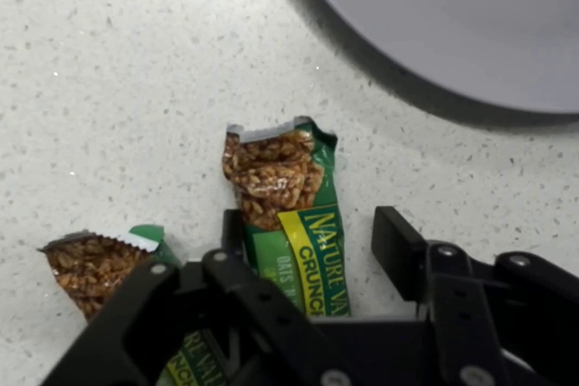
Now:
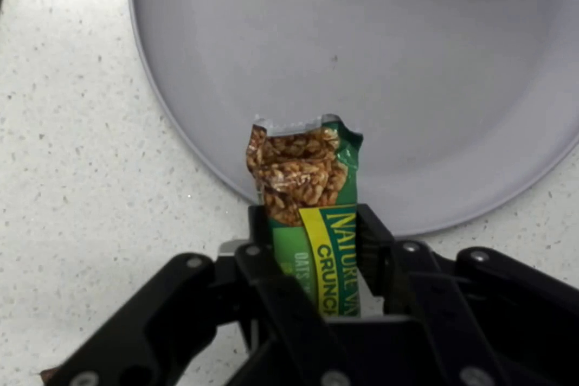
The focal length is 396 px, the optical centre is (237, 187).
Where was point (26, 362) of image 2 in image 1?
[33, 236]
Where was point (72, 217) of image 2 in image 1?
[116, 47]
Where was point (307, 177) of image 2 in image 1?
moved
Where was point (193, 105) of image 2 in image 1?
out of view
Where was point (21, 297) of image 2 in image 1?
[37, 148]
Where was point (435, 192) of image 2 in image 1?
out of view
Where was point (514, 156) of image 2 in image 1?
out of view
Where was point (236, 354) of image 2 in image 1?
hidden
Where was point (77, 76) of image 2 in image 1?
out of view
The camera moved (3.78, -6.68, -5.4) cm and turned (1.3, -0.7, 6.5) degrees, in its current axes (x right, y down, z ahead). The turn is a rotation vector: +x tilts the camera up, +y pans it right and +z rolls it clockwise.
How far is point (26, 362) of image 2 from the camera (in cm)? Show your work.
Match in image 1: (33, 236)
Lens distortion: small
Without the rotation = (33, 236) rotated by (-1.3, 0.7, -6.5) degrees = (46, 267)
Parallax in y = 267 − 362 = -95 px
Pixels from centre = 267 − 187 = 80 px
Depth = (focal length × move down − pixels from centre × move ahead) / parallax = (396 × (-6.68) − 80 × (-5.4)) / (-95) = (-2645.28 − (-432)) / (-95) = -2213.28 / (-95) = 23.3 cm
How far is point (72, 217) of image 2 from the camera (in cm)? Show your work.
Match in image 1: (116, 47)
Lens distortion: small
Without the rotation = (116, 47) rotated by (-1.3, 0.7, -6.5) degrees = (108, 72)
Parallax in y = 72 − 217 = -145 px
Pixels from centre = 72 − 187 = -115 px
Depth = (focal length × move down − pixels from centre × move ahead) / parallax = (396 × (-6.68) − (-115) × (-5.4)) / (-145) = (-2645.28 − 621) / (-145) = -3266.28 / (-145) = 22.5 cm
